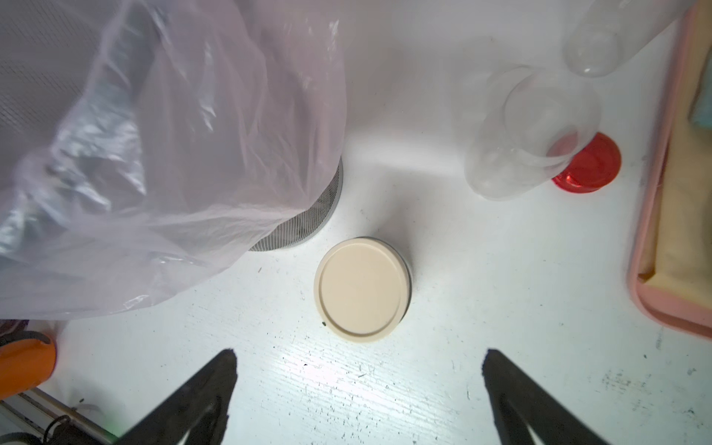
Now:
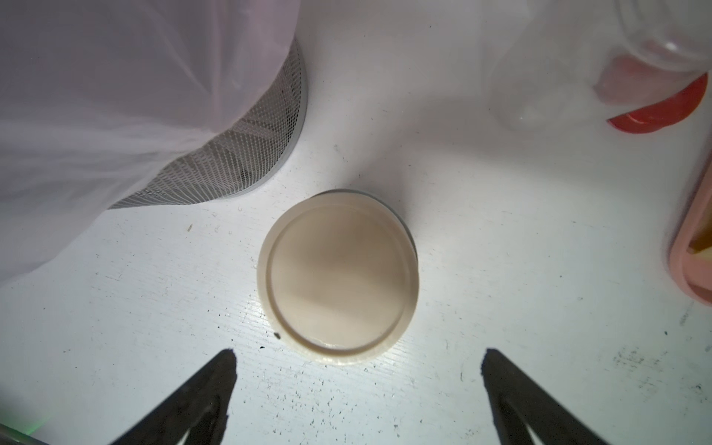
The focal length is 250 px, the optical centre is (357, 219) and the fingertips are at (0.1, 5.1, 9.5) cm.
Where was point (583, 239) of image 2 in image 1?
[554, 273]
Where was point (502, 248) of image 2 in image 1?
[490, 282]
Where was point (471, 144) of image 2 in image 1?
[457, 205]
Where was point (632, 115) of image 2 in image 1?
[569, 180]
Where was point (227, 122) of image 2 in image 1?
[310, 205]
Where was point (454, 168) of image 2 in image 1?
[446, 222]
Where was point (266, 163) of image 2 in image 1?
[316, 223]
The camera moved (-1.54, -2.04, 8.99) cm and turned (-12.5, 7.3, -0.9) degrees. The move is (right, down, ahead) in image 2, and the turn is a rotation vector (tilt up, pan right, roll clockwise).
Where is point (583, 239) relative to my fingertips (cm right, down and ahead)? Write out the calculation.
In image 1: (554, 273)
Lens distortion: small
Corrected for the turn = (554, 273) rotated by (12.5, -7.3, 0.9) degrees = (503, 218)
Parallax in x = 503 - 583 = -80 px
Pixels from centre = 503 - 357 = 146 px
Depth = (focal length * move right - pixels from centre * move ahead) / parallax = (250 * (-1.54) - 146 * 8.99) / (-80) = (-385 - 1312.54) / (-80) = -1697.54 / (-80) = 21.2 cm
Right of the camera: about 19.2 cm
Down from the camera: about 1.5 cm
From the fingertips = (right, down, depth) - fingertips = (19.2, 1.5, 21.2) - (0.1, 5.1, 9.5) = (19.1, -3.6, 11.7) cm
Between the fingers? no
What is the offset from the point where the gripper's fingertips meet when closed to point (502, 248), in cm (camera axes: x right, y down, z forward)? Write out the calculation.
In image 1: (490, 282)
Lens distortion: small
Corrected for the turn = (490, 282) rotated by (12.5, -7.3, 0.9) degrees = (448, 226)
Parallax in x = 448 - 502 = -54 px
Pixels from centre = 448 - 357 = 91 px
Depth = (focal length * move right - pixels from centre * move ahead) / parallax = (250 * (-1.54) - 91 * 8.99) / (-54) = (-385 - 818.09) / (-54) = -1203.09 / (-54) = 22.3 cm
Right of the camera: about 13.0 cm
Down from the camera: about 2.4 cm
From the fingertips = (right, down, depth) - fingertips = (13.0, 2.4, 22.3) - (0.1, 5.1, 9.5) = (12.9, -2.7, 12.8) cm
Between the fingers? no
